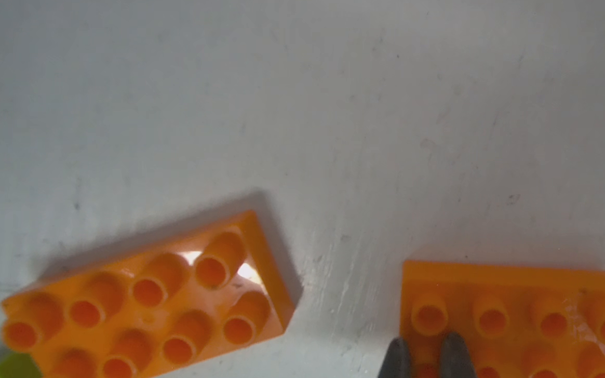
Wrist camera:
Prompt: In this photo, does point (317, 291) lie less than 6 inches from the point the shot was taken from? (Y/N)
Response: Y

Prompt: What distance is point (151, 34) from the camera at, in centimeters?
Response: 9.2 centimeters

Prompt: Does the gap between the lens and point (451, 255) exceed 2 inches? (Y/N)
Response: Y

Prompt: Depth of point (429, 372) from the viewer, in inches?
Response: 3.6 inches

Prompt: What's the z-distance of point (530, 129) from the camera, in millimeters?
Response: 81 millimeters

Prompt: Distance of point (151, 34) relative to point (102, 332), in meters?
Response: 0.071 meters

